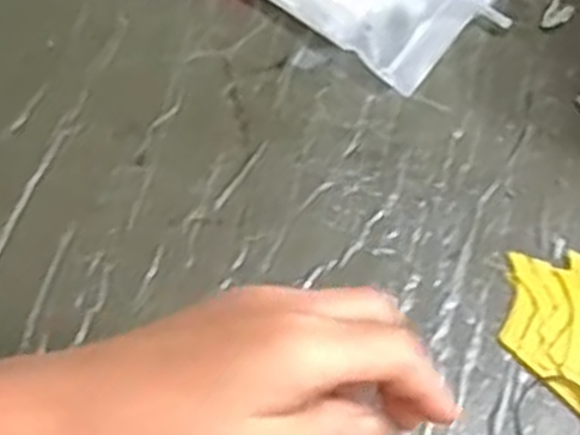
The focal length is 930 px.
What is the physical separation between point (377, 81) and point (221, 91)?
0.281 feet

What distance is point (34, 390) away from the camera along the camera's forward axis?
0.27 meters

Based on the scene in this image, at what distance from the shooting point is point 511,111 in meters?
0.50

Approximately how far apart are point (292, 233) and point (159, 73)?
0.12 m

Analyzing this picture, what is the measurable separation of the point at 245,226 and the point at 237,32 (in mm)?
123

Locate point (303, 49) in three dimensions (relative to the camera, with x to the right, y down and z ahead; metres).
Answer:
(0.007, -0.095, 0.520)

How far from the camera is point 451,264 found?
0.46m

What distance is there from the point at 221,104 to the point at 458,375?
0.623 ft

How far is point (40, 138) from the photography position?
48.8 centimetres

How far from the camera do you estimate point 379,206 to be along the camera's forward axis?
475 mm

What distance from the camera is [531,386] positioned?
1.412 feet

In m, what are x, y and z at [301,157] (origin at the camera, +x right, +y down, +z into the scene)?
(0.006, -0.032, 0.487)

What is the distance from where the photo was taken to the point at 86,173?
47.9 cm

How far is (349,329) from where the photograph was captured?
0.29m

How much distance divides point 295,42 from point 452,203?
13.0cm

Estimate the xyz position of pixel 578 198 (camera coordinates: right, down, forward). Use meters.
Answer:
(0.149, -0.010, 0.477)

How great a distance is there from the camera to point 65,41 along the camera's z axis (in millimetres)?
514
